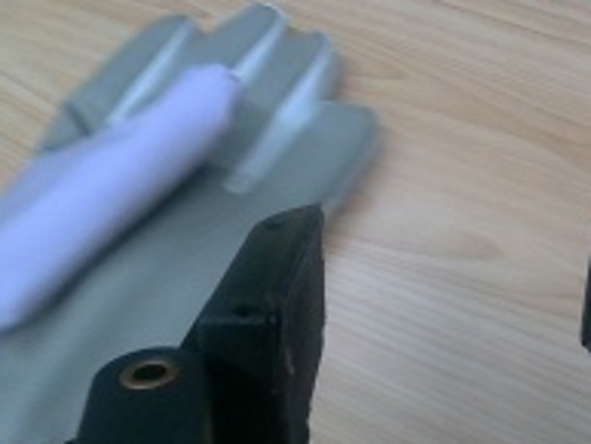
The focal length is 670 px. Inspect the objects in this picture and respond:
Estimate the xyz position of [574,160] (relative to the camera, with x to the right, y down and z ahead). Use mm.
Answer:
(105, -23, 240)

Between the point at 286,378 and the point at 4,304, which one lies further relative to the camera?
the point at 4,304

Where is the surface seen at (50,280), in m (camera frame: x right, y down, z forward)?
(-0.069, 0.017, 0.201)

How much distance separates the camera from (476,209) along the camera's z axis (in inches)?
9.26

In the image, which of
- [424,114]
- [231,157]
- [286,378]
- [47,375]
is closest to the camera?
[286,378]

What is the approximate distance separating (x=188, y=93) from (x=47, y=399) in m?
0.093

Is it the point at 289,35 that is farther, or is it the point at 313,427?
the point at 289,35

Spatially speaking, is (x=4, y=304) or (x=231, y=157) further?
(x=231, y=157)

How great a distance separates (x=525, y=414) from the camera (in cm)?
19.3

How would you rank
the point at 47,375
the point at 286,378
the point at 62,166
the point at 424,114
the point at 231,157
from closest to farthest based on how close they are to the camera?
1. the point at 286,378
2. the point at 47,375
3. the point at 62,166
4. the point at 231,157
5. the point at 424,114

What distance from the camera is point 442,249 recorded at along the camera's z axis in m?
0.229

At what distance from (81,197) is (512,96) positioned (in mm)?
167

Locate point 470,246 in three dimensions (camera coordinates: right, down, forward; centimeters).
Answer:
(6.1, 0.9, 22.7)

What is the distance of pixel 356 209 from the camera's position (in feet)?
0.798

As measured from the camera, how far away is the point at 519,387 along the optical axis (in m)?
0.198

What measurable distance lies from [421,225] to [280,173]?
0.174ft

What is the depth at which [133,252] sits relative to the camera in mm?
211

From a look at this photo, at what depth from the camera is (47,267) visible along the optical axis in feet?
0.659

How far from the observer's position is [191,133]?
202mm

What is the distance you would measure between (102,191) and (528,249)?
0.454ft

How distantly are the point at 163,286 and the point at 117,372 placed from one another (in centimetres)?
13.8

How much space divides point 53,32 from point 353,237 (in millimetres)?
182

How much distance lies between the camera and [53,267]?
201mm
